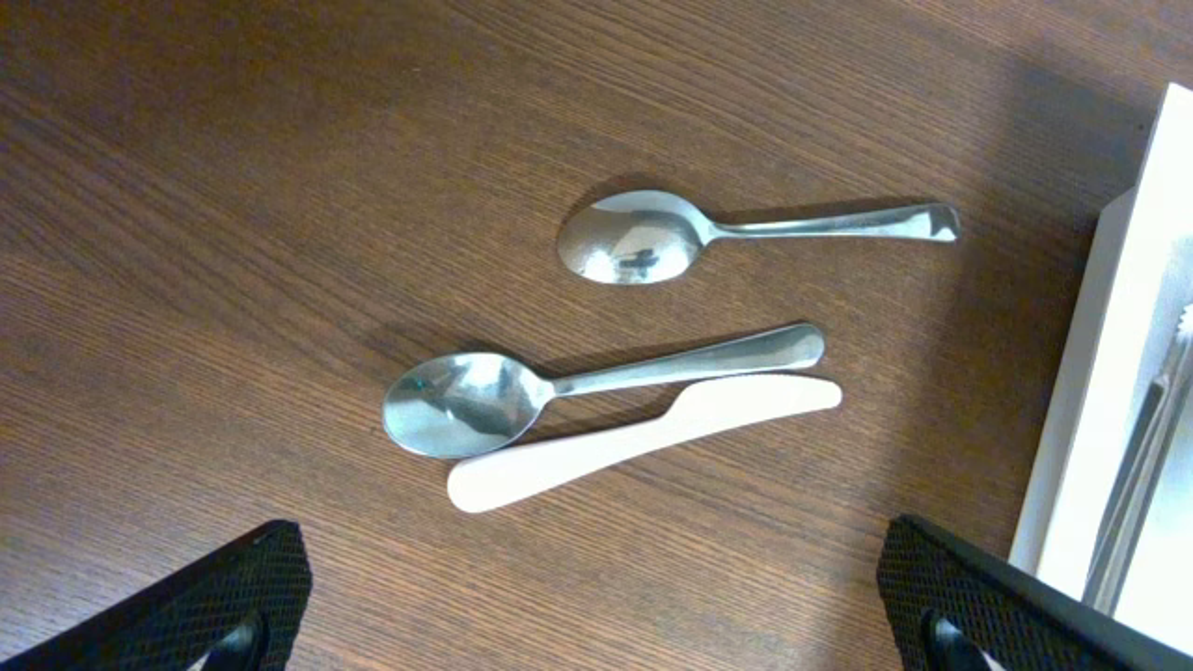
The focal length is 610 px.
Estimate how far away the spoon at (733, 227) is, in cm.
29.3
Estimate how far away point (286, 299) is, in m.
0.259
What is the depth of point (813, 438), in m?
0.271
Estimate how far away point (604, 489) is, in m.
0.260
